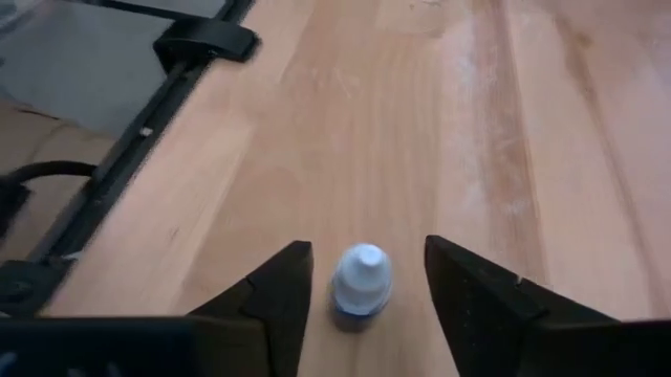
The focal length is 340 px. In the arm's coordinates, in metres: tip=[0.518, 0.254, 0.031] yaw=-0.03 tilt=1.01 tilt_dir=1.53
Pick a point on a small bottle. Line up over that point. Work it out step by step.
Small bottle: at (362, 282)
Going straight down, the gripper lands at: (363, 282)
Offset right in the image ≈ -0.003 m
Offset up in the image ≈ -0.017 m
Image right, in the arm's axes = (cos(yaw), sin(yaw)) = (cos(-0.03), sin(-0.03)) = (1.000, -0.030)
Image up, in the arm's axes = (-sin(yaw), cos(yaw)) = (0.030, 1.000)
Move = offset right × image right + offset up × image up = -0.003 × (1.000, -0.030) + (-0.017) × (0.030, 1.000) = (-0.004, -0.017) m
Goal = tip + move = (0.518, 0.254) + (-0.004, -0.017) = (0.514, 0.237) m
Distance to move = √((-0.004)² + (-0.017)²) = 0.017 m
Lined up already (within 0.02 m)? 0.017 < 0.02, so yes
